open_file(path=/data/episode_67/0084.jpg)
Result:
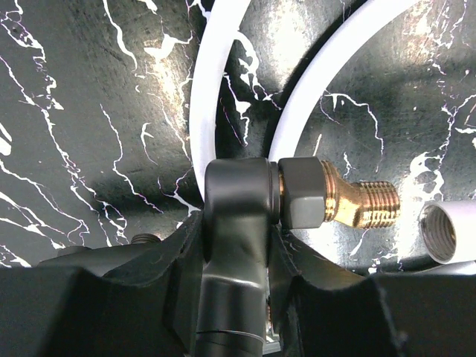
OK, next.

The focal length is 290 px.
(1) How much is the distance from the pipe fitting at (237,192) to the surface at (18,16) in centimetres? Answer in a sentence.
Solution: The distance is about 13.0 centimeters.
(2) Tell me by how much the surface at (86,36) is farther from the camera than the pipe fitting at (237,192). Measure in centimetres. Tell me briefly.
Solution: Just about 2.9 centimeters.
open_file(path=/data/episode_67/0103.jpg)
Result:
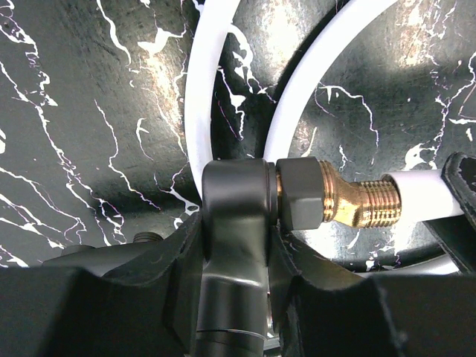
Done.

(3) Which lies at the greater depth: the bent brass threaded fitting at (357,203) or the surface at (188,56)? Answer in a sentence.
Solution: The surface at (188,56) is deeper.
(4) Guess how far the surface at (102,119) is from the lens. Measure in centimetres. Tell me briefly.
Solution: Roughly 16.2 centimeters from the viewpoint.
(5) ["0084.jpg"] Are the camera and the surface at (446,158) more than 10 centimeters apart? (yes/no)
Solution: Yes
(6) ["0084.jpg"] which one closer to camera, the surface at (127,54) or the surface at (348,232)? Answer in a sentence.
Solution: The surface at (127,54) is nearer.
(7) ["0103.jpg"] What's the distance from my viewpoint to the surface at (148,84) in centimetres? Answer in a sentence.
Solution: The depth is 15.3 centimeters.
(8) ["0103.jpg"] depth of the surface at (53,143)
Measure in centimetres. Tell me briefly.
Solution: Maybe 16.8 centimeters.
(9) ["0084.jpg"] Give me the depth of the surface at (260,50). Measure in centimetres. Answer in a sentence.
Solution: I'd estimate 14.5 centimeters.
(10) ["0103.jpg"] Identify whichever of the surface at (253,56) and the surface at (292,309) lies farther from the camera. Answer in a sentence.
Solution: The more distant is the surface at (253,56).
